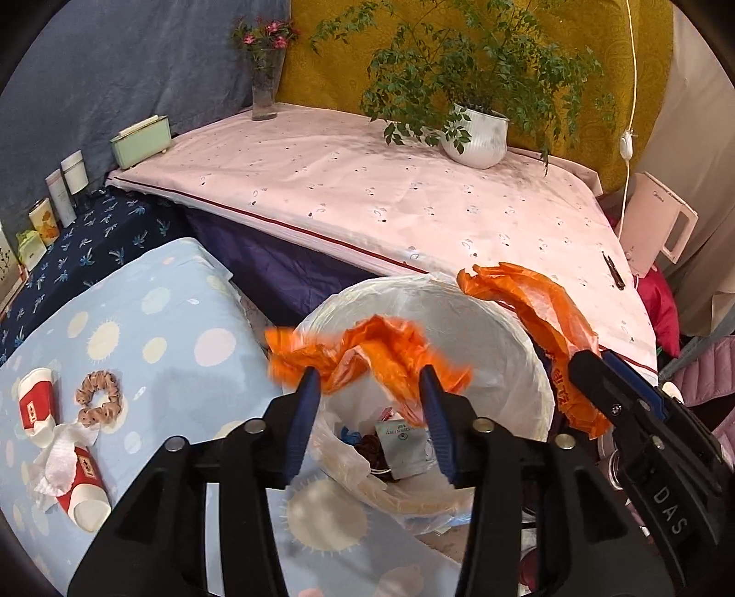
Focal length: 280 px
Operator: Is the distance from the camera to the white-lined trash bin at (487,330) greater than the distance to pixel (489,90)?
Robot: Nope.
Operator: How far off is the dotted blue cloth at (152,363) from whoever took this picture? Give it in cm.
Robot: 23.2 centimetres, roughly.
Operator: Can you tell me which is farther away, pixel (464,504) or pixel (565,361)?
Robot: The more distant is pixel (464,504).
Operator: What's the depth to pixel (130,240)? Give it in cm.
Robot: Estimated at 50.7 centimetres.
Operator: Give me the range from the camera to pixel (413,444). Give it in cm.
Robot: Looks like 36.0 centimetres.
Operator: Tell me the distance from the viewpoint to pixel (362,295). Give it in cm.
Robot: Roughly 30.4 centimetres.
Operator: how far between pixel (489,90) and the dotted blue cloth at (152,363)
Give it in cm.
Robot: That's roughly 80.4 centimetres.
Operator: Give me the depth of pixel (460,501). Give it in cm.
Robot: Maybe 16.4 centimetres.
